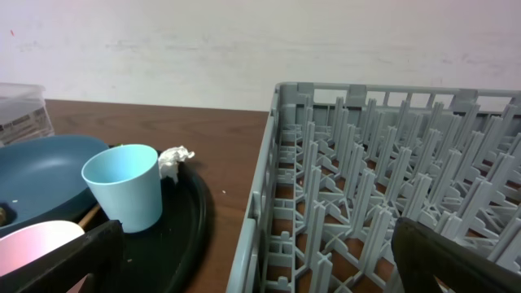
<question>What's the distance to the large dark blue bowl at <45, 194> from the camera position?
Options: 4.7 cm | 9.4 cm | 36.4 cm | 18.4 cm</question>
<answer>36.4 cm</answer>
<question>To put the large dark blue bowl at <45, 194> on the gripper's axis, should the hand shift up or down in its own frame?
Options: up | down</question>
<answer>down</answer>
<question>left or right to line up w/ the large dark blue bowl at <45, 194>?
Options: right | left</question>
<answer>left</answer>
